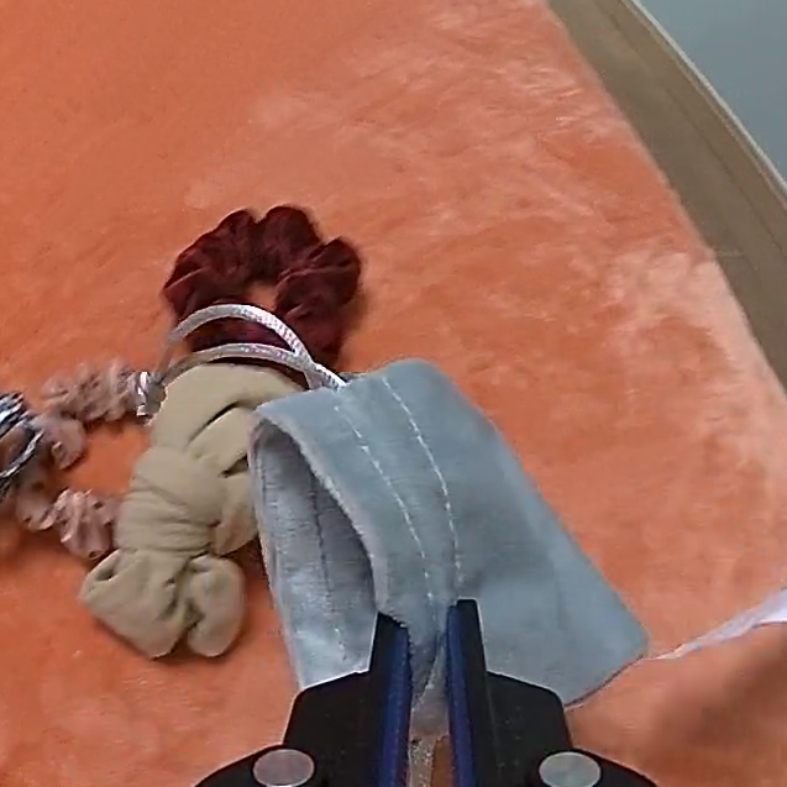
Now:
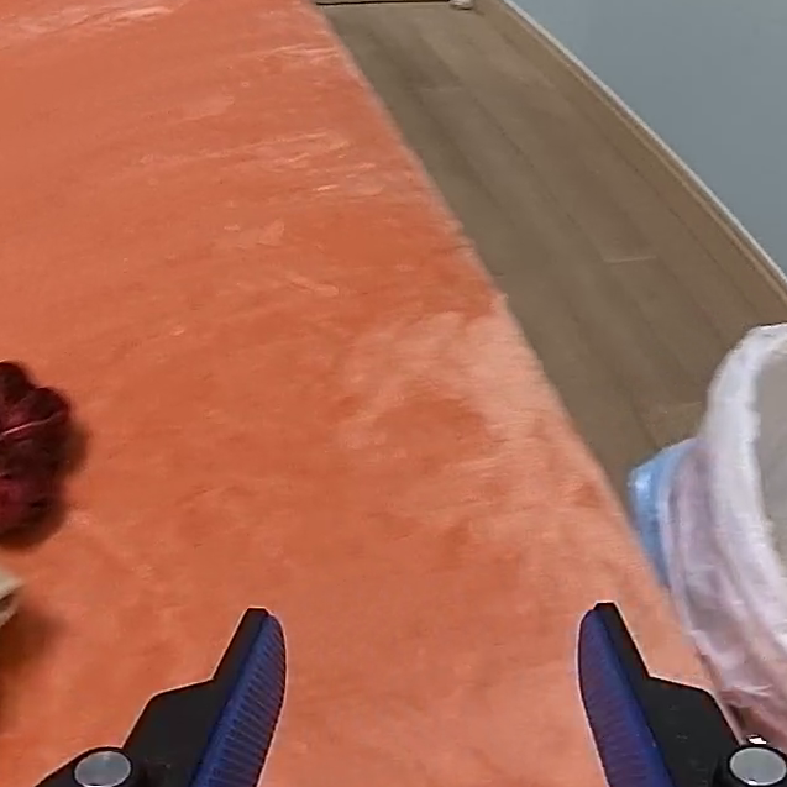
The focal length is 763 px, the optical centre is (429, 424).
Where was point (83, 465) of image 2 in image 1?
[365, 322]
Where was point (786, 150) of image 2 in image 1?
out of view
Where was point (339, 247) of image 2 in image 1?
[585, 174]
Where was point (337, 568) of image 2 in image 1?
[619, 457]
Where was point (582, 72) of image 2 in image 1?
[687, 68]
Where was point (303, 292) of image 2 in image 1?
[560, 206]
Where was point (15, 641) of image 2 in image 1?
hidden
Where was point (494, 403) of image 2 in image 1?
[726, 339]
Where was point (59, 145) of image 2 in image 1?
[291, 21]
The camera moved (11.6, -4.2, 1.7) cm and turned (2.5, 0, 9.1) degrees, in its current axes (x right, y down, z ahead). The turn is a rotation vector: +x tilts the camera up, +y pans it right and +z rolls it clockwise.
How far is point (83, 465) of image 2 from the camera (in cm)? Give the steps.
Same point in image 1: (365, 322)
Lens distortion: too large to triangulate
Estimated depth ≈ 30.2 cm
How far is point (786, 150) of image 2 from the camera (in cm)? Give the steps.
Same point in image 1: out of view, so can't triangulate
Estimated depth ≈ 109.3 cm
